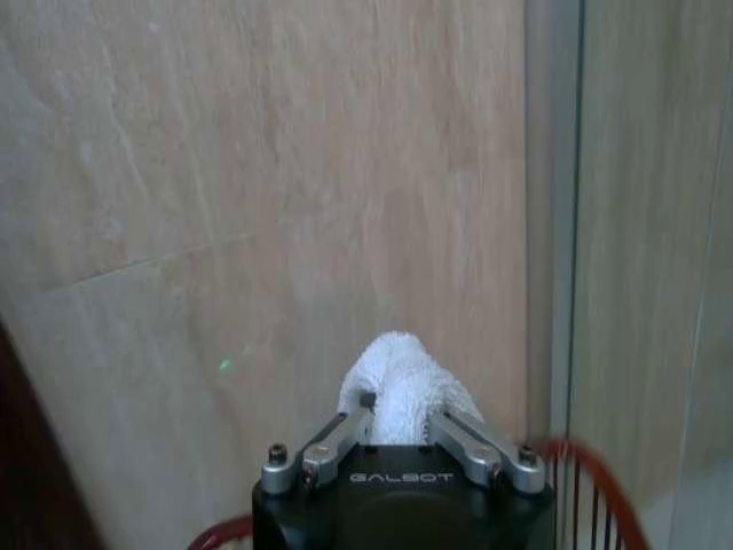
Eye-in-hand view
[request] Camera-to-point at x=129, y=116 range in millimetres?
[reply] 290
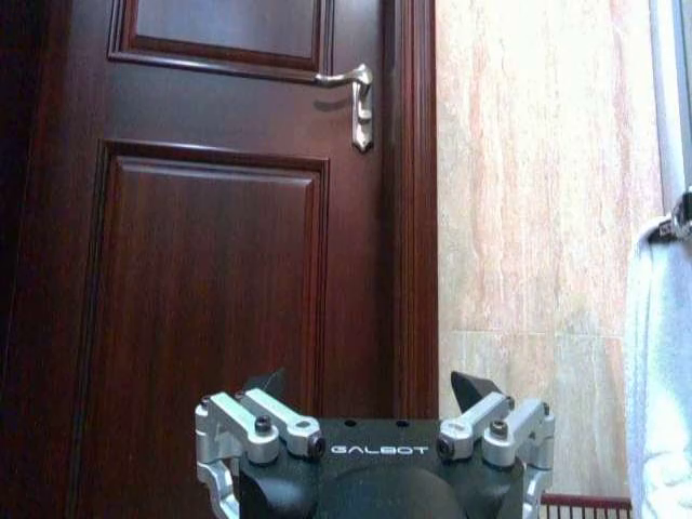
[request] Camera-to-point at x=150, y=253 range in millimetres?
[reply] 652
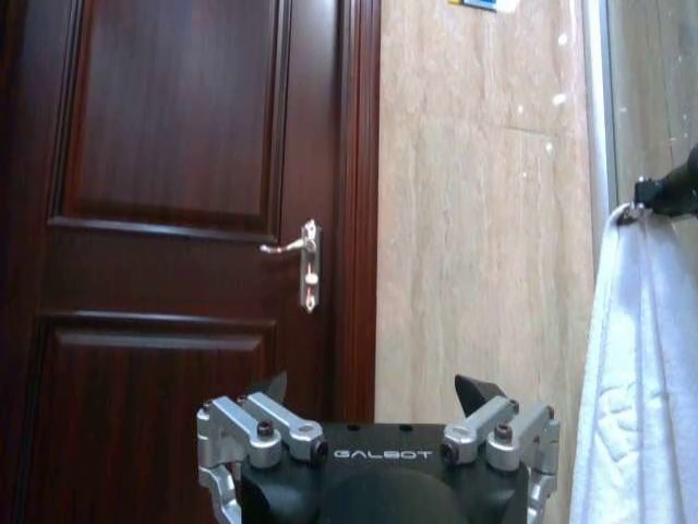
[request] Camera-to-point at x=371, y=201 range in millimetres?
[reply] 672
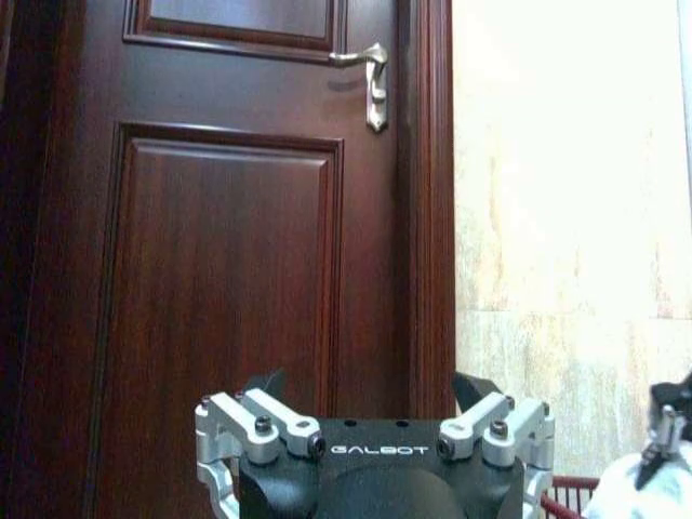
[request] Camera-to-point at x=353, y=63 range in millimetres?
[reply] 691
